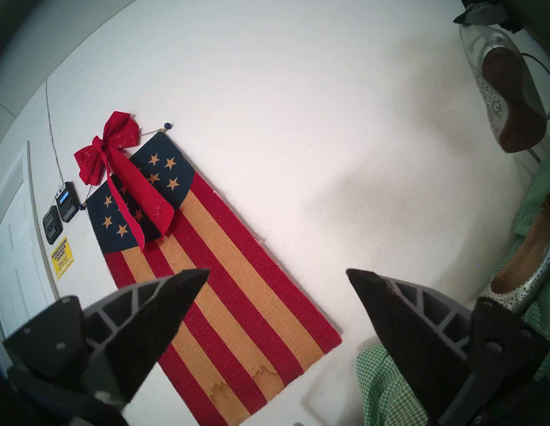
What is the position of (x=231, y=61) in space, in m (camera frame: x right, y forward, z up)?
(-0.144, 0.666, 0.498)

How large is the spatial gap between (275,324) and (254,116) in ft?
1.70

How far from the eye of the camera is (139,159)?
60.5 cm

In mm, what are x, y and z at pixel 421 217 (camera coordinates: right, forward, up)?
(319, 445, -10)

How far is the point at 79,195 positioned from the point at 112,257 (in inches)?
11.33

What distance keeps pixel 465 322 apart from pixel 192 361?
514 millimetres

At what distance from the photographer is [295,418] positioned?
1.197 feet

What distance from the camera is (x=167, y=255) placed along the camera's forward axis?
49.9cm

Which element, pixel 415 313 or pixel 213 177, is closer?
pixel 415 313

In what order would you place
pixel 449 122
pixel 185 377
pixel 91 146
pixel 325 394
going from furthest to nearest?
pixel 91 146 > pixel 449 122 > pixel 185 377 > pixel 325 394

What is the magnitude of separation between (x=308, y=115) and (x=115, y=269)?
2.077 feet

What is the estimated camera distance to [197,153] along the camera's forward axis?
0.58 metres

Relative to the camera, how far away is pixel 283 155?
21.20 inches

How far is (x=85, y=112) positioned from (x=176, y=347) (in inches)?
37.26

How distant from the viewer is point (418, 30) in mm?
608

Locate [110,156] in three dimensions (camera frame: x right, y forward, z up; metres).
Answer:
(-0.495, 0.598, 0.172)

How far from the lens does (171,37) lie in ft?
2.55

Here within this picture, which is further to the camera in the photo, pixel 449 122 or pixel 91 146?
pixel 91 146

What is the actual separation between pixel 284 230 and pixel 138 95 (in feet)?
2.35

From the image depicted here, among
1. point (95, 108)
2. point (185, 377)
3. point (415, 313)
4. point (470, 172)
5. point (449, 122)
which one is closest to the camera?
point (415, 313)

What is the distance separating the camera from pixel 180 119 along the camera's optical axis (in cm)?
62.8

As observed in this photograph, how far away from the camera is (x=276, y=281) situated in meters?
0.45

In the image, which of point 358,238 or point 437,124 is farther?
point 437,124
